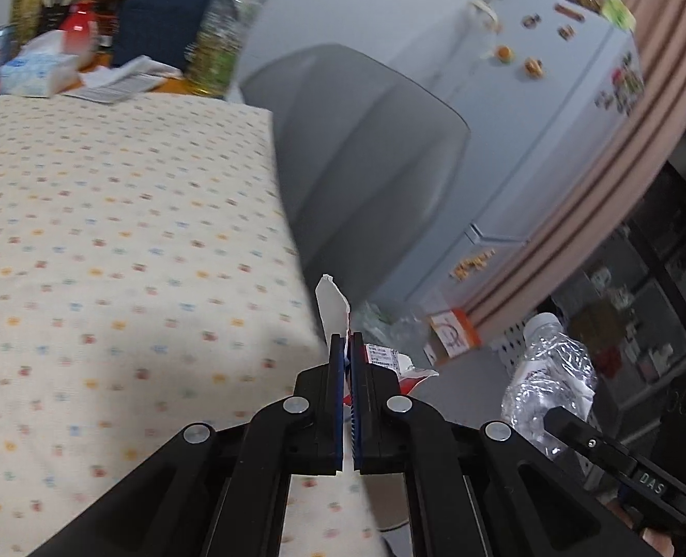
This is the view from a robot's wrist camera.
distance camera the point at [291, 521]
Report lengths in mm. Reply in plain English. As far as I can tell, the point at [291, 521] is 150 mm from the camera.
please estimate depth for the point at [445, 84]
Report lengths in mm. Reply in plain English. From the lens, the point at [445, 84] is about 937 mm away.
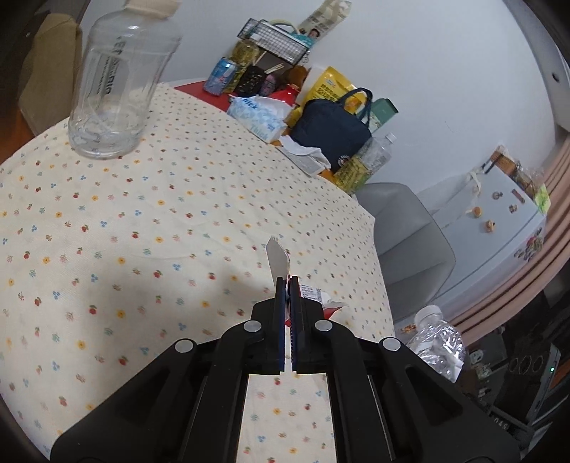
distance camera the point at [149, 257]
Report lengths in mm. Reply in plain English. As far as I can tell, the point at [149, 257] is 177 mm from the camera.
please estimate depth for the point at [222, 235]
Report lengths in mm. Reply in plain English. From the lens, the point at [222, 235] is about 251 mm away.
